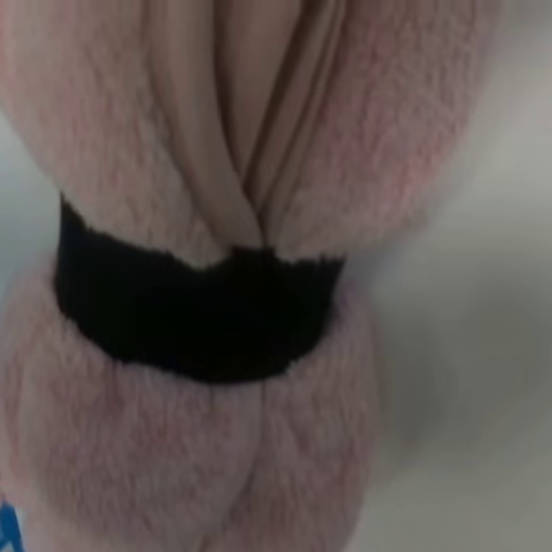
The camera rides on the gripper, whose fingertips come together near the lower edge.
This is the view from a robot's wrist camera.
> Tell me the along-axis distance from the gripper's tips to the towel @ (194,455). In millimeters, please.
Still 33 millimeters.
